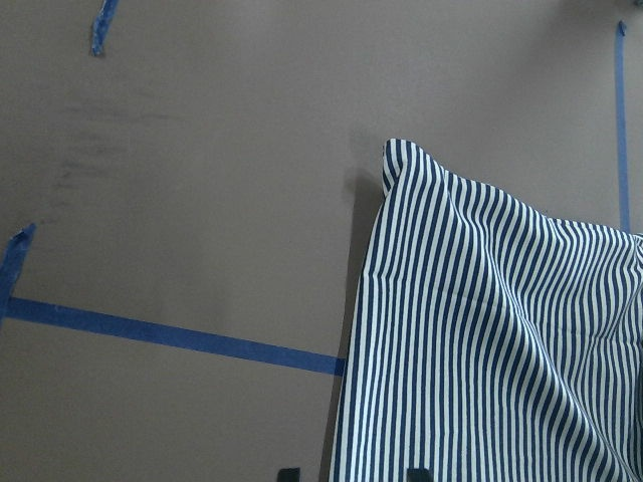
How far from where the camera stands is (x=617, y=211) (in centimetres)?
36.7

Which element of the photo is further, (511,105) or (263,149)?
(511,105)

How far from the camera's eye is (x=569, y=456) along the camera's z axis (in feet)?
0.97

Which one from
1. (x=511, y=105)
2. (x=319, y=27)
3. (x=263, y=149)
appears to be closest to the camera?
(x=263, y=149)

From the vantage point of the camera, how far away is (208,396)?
0.24m

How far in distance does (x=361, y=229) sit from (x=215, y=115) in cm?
11.2

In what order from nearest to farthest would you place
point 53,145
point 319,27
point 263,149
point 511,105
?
point 53,145, point 263,149, point 319,27, point 511,105

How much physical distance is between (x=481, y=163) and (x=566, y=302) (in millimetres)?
115

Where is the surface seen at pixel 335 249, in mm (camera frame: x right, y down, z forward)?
(8, 3, 285)

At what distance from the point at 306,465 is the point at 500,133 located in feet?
0.87

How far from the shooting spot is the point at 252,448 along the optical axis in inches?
9.56

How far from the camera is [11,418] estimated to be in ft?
0.70

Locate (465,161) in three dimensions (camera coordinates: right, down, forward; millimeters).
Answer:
(102, -59, 333)

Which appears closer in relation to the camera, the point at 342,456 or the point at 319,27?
the point at 342,456

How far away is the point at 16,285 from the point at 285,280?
0.14m

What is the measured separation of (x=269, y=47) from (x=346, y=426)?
23.7cm

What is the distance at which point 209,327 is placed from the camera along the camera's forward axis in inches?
9.86

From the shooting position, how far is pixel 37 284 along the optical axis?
230mm

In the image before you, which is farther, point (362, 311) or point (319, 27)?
point (319, 27)

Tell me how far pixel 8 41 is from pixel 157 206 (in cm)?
12.0

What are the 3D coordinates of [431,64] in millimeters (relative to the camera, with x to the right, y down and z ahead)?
(80, -132, 343)

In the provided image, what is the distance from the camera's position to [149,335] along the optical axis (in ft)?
0.79

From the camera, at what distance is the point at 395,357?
27.6 cm
